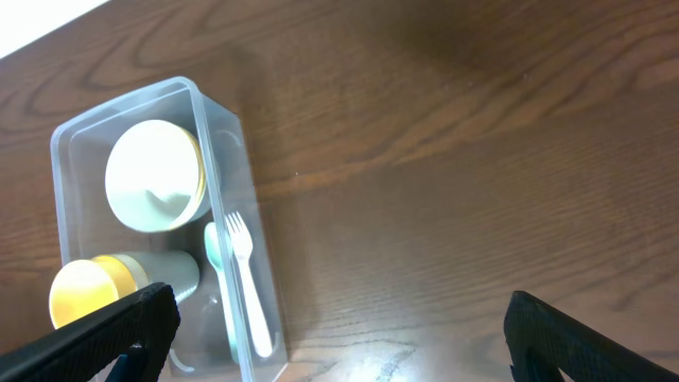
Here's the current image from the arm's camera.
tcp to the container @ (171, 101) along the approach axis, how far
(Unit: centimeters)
26.7
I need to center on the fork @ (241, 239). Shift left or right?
left
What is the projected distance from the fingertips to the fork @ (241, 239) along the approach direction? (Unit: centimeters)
26.0
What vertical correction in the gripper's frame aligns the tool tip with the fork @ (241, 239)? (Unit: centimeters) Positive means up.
-14.3
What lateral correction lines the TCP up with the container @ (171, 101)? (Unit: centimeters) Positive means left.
+16.3
